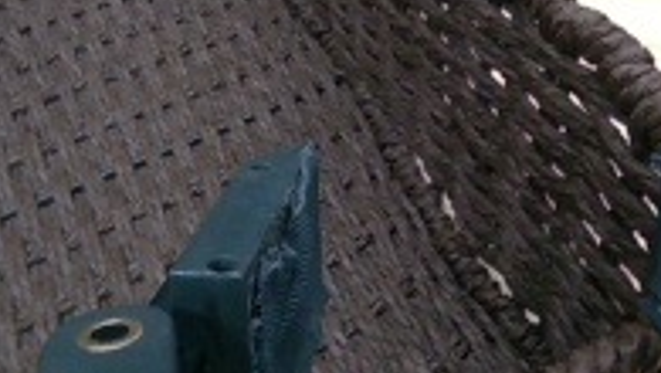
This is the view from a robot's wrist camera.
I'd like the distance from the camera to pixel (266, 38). 0.310 m
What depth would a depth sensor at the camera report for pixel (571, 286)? 0.194 m
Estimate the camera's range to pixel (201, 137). 0.279 m
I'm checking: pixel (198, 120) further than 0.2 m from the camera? yes
